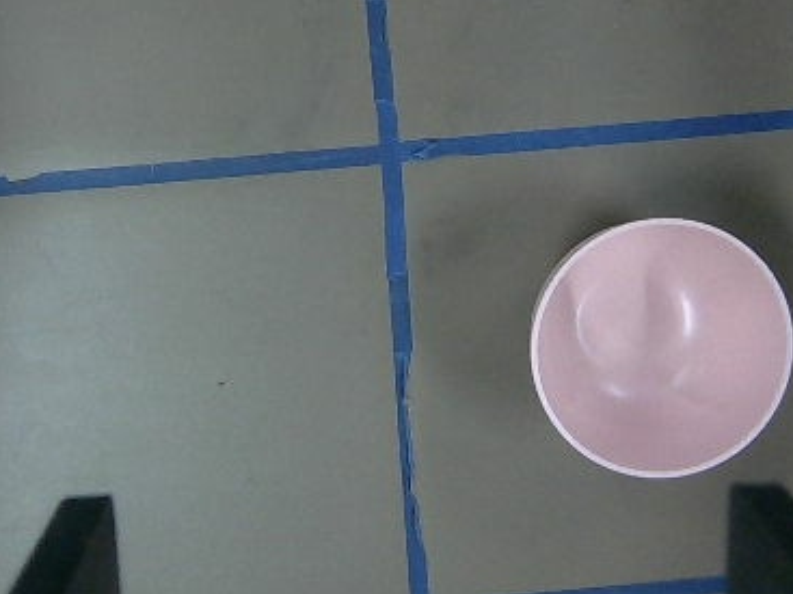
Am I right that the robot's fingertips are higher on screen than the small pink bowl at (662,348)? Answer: no
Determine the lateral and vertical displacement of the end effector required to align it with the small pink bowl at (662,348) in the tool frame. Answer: right: 147 millimetres, then down: 77 millimetres
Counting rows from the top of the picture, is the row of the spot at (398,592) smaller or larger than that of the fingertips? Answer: larger
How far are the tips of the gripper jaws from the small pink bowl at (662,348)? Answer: around 379 millimetres
